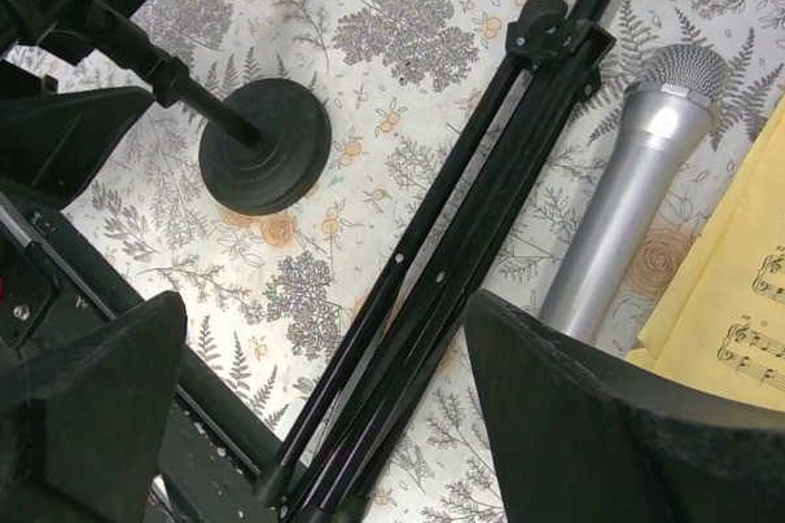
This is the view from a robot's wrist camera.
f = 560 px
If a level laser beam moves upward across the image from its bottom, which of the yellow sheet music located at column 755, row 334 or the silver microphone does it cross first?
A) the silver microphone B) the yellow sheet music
B
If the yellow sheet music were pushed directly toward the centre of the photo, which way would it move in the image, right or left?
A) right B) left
B
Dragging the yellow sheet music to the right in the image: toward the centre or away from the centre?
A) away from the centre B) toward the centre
A
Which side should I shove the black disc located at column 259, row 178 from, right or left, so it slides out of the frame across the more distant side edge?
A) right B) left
B
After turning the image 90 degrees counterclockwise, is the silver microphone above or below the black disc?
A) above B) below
A
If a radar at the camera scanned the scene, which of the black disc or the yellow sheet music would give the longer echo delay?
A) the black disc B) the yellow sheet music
A
